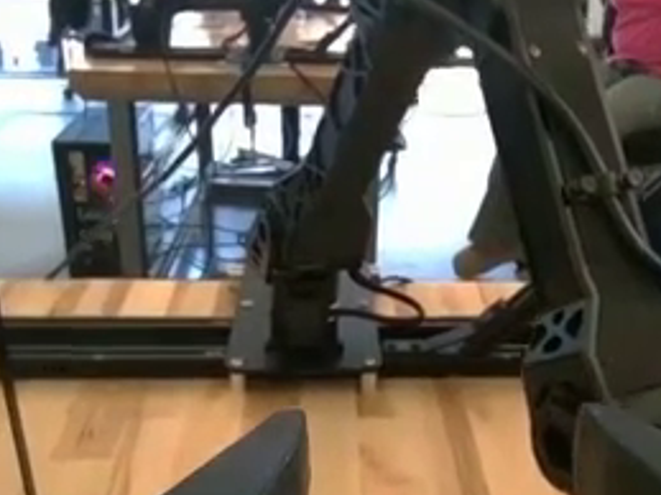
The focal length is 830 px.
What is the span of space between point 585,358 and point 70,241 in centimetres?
252.7

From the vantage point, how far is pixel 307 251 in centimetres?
64.5

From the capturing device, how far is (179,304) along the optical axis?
79.8cm

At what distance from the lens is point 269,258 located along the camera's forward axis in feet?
2.197

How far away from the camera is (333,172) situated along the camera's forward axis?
1.870ft

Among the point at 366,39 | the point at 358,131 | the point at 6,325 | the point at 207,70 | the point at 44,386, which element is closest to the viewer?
the point at 366,39

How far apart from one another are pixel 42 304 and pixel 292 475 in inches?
30.00

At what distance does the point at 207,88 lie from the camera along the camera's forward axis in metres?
1.907

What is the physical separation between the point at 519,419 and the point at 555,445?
32.8cm

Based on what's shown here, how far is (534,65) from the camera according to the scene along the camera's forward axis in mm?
344

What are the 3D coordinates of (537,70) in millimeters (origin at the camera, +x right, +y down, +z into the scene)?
(86, -73, 344)

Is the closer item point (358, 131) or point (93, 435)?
point (358, 131)

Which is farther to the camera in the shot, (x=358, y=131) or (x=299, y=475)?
(x=358, y=131)

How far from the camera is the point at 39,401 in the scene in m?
0.659

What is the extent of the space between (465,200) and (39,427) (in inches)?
110.59

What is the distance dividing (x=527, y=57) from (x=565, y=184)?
56mm

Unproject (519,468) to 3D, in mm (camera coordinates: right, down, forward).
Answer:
(137, 160, 583)

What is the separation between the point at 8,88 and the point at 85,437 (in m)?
3.849

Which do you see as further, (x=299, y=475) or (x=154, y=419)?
(x=154, y=419)

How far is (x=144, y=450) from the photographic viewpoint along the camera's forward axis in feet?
1.967

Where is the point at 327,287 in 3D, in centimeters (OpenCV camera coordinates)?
(-0.1, 3.3, 68.0)

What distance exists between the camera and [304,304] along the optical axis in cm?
67.7

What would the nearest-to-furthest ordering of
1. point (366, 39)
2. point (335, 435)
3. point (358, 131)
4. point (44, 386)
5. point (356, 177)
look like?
point (366, 39) → point (358, 131) → point (356, 177) → point (335, 435) → point (44, 386)
